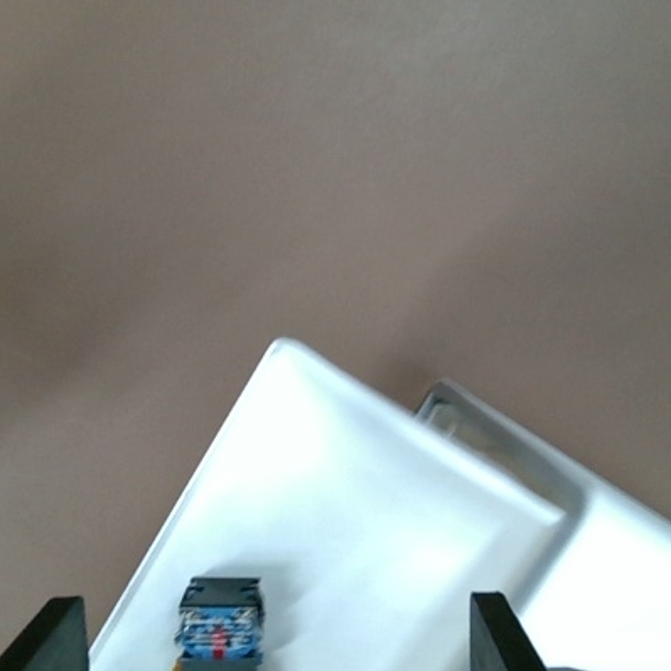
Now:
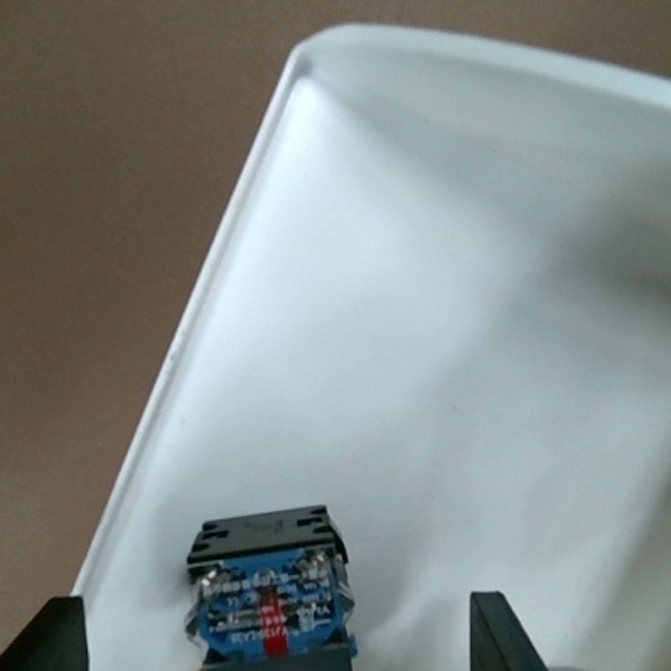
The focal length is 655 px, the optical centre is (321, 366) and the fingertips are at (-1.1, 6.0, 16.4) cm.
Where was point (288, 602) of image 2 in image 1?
[227, 634]
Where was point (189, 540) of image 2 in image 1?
[182, 588]
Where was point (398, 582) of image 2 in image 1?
[292, 627]
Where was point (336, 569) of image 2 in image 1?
[255, 619]
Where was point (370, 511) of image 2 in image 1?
[282, 586]
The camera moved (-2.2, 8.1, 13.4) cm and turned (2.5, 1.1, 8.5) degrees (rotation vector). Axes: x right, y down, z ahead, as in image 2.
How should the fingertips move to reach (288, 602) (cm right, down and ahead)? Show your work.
Match in image 1: (227, 634)
Lens distortion: small
With the camera's turn undone = (227, 634) rotated by (-2.5, -1.1, -8.5) degrees = (256, 681)
Shift in y = 681 - 602 = 79 px
Pixels from centre = 681 - 366 = 315 px
Depth = (focal length * move down - pixels from centre * move ahead) / shift = (655 * 8.1 - 315 * 13.4) / 79 = (5305.5 - 4221) / 79 = 1084.5 / 79 = 13.7 cm
Right of the camera = (x - centre x) * depth / focal length = (288 - 321) * 13.7 / 655 = -0.7 cm
Down from the camera = (y - centre y) * depth / focal length = (602 - 366) * 13.7 / 655 = 4.9 cm
Offset = (right, down, depth) - fingertips = (-0.7, 4.9, 13.7) - (-1.1, 6.0, 16.4) = (0.4, -1.1, -2.7) cm
Between the fingers? maybe
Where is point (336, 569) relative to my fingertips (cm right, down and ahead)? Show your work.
Match in image 1: (255, 619)
Lens distortion: small
With the camera's turn undone = (255, 619) rotated by (-2.5, -1.1, -8.5) degrees = (282, 661)
Shift in y = 661 - 569 = 92 px
Pixels from centre = 661 - 366 = 295 px
Depth = (focal length * move down - pixels from centre * move ahead) / shift = (655 * 8.1 - 295 * 13.4) / 92 = (5305.5 - 3953) / 92 = 1352.5 / 92 = 14.7 cm
Right of the camera = (x - centre x) * depth / focal length = (336 - 321) * 14.7 / 655 = 0.3 cm
Down from the camera = (y - centre y) * depth / focal length = (569 - 366) * 14.7 / 655 = 4.6 cm
Offset = (right, down, depth) - fingertips = (0.3, 4.6, 14.7) - (-1.1, 6.0, 16.4) = (1.4, -1.4, -1.7) cm
Between the fingers? maybe
